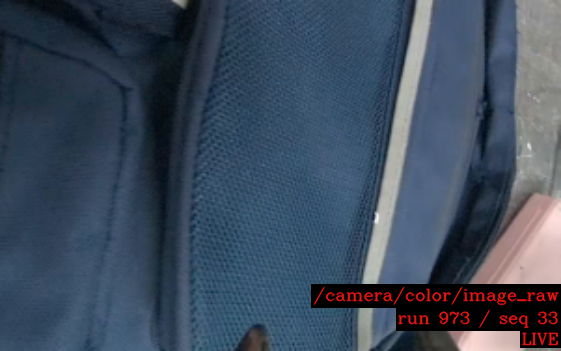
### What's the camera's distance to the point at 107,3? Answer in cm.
13.4

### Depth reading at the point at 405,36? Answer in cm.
19.8

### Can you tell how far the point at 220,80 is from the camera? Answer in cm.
14.5

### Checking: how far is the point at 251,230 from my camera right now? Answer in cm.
16.1

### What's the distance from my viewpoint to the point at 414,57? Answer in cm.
20.1

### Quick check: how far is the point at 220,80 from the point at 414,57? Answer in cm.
10.4

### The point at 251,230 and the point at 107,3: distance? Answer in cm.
8.2

